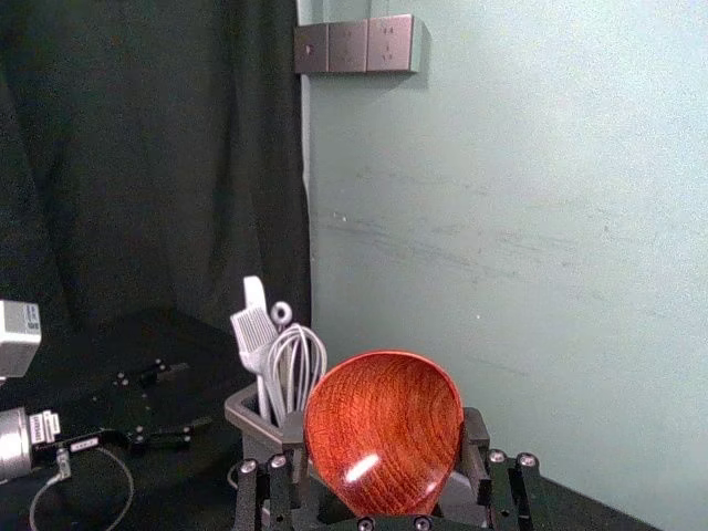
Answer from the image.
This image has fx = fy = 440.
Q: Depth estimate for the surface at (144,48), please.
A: 71.6 cm.
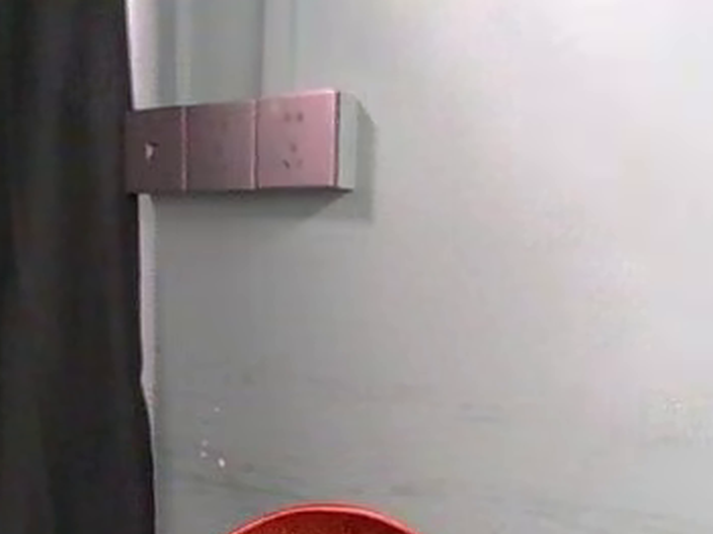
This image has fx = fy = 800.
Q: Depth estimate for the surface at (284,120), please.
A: 74.1 cm.
